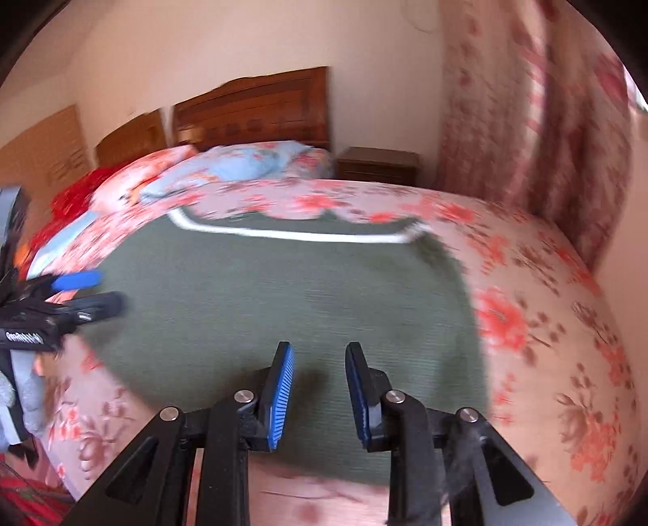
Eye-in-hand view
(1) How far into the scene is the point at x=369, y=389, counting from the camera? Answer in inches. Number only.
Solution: 3.2
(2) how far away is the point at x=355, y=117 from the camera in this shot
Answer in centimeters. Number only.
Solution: 141.1
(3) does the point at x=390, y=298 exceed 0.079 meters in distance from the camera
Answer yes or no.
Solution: Yes.
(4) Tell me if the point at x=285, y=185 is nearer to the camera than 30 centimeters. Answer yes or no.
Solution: No.
